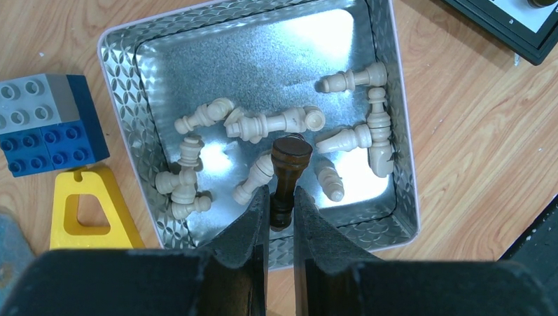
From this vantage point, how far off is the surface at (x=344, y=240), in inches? The depth is 3.3 in.
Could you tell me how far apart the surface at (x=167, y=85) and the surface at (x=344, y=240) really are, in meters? Approximately 0.189 m.
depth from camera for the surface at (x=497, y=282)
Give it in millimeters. The surface at (x=497, y=282) sits about 32 mm away.
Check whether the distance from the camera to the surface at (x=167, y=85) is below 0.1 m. Nope
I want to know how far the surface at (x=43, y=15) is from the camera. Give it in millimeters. Roughly 219 mm.
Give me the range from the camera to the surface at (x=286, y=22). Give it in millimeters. The surface at (x=286, y=22) sits about 213 mm away.
